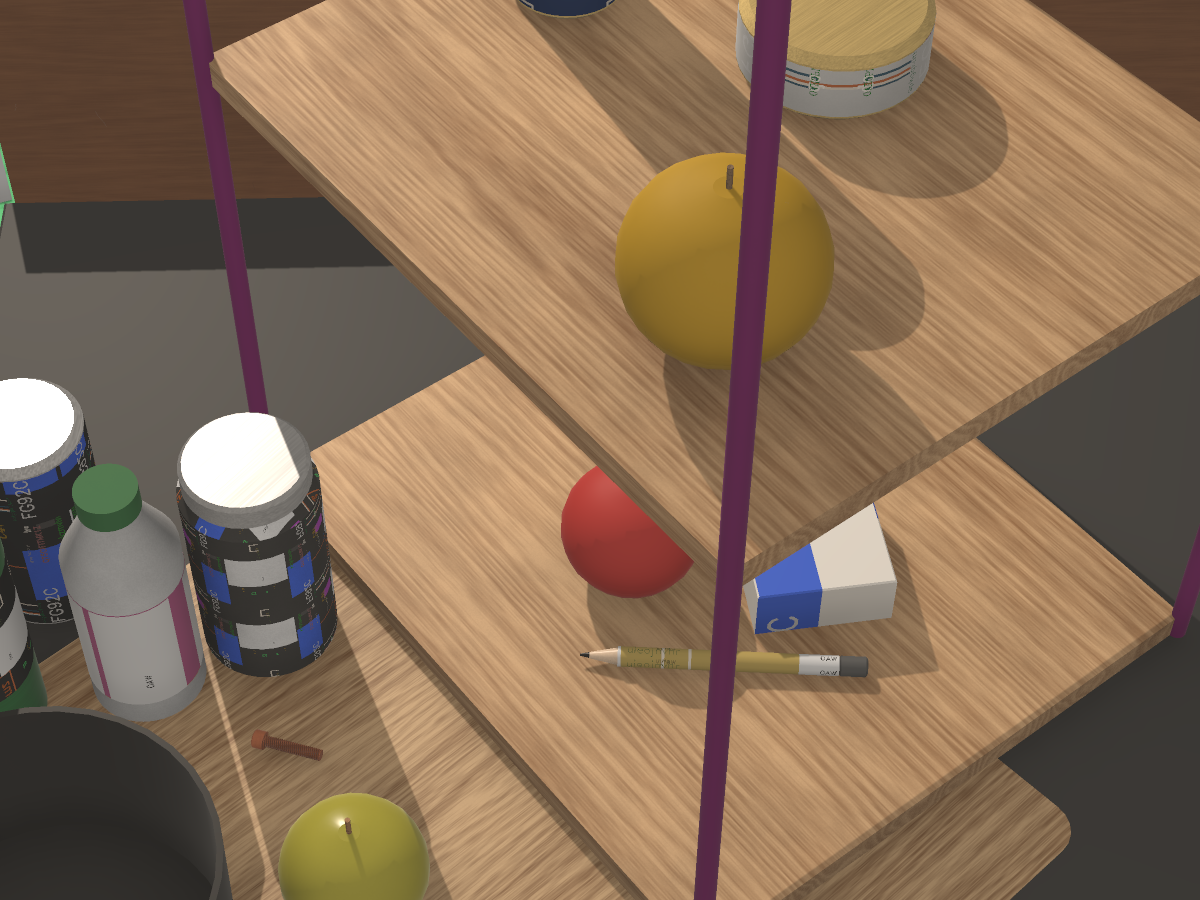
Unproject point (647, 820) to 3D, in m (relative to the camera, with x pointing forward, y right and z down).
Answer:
(1.122, 0.023, 0.176)

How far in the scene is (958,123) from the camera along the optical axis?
40.02 inches

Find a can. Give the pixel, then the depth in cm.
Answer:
(847,54), 99.2 cm

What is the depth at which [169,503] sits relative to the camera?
1265 mm

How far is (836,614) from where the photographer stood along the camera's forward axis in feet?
3.904

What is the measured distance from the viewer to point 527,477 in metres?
1.259

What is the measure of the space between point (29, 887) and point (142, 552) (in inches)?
6.59

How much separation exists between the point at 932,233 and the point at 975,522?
0.303m

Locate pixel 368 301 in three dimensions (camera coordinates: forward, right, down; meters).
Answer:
(1.363, -0.133, -0.085)

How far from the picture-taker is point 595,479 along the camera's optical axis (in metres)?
1.178

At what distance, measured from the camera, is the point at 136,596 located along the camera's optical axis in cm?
109.9

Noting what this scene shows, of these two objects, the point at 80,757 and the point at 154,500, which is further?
the point at 154,500

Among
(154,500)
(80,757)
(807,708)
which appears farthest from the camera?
(154,500)

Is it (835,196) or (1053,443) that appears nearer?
(835,196)

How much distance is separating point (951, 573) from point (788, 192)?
0.388 metres

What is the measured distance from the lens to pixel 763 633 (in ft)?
3.916

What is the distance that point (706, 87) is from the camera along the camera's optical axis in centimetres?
103.1

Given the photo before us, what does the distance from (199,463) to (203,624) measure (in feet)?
0.366
